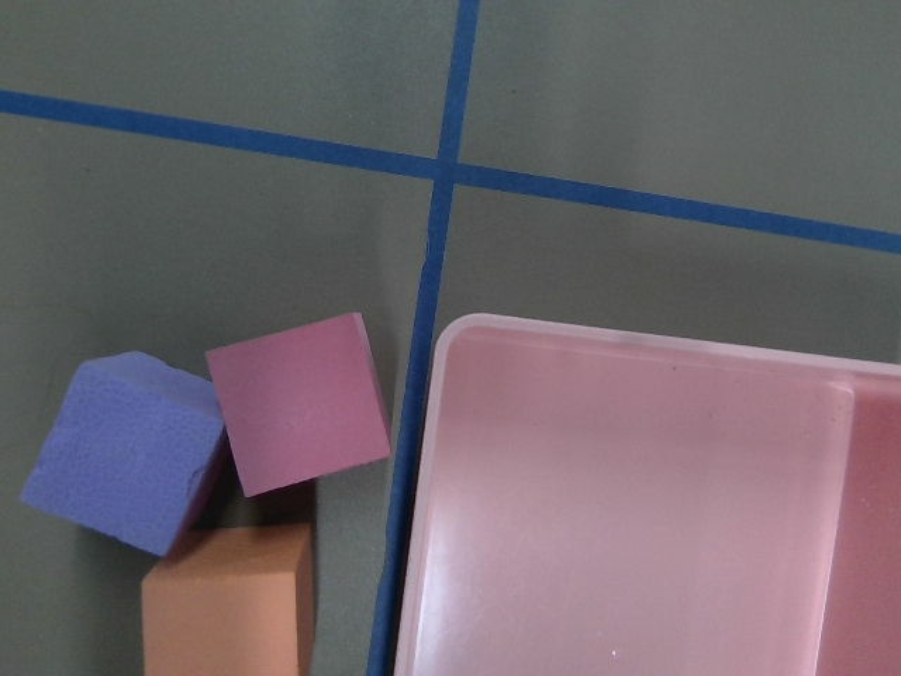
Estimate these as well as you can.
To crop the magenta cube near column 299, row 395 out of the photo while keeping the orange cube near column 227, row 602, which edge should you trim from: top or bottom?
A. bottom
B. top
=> B.
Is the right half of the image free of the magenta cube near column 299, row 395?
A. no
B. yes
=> B.
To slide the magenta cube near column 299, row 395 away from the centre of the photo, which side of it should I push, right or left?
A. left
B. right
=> B.
